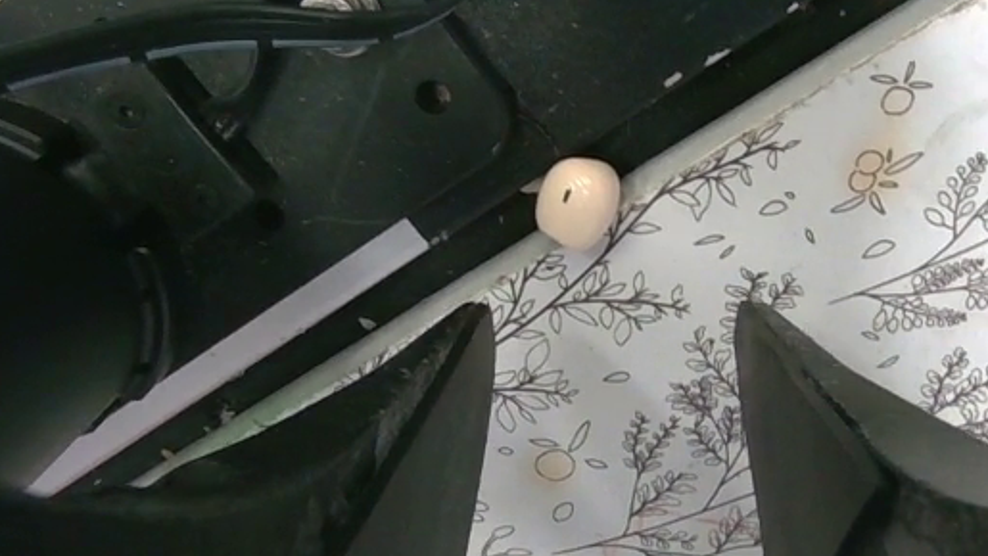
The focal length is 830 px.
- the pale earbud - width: 0.6 in.
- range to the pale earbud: 6.3 in.
